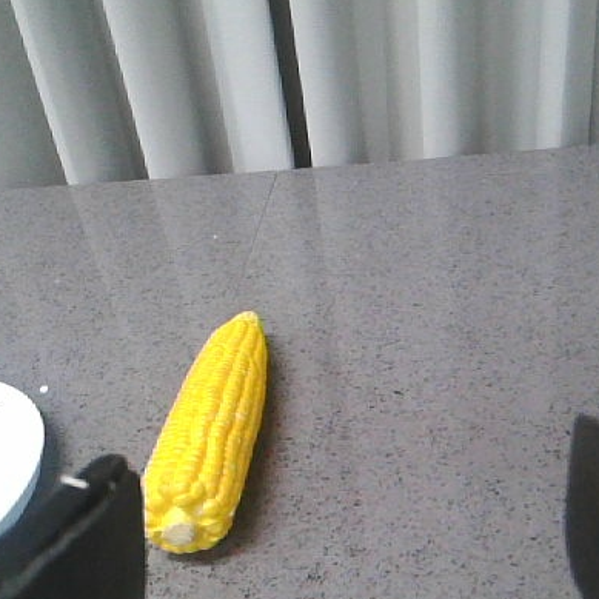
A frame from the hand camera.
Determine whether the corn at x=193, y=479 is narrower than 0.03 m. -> no
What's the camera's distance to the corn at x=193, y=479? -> 35.0 cm
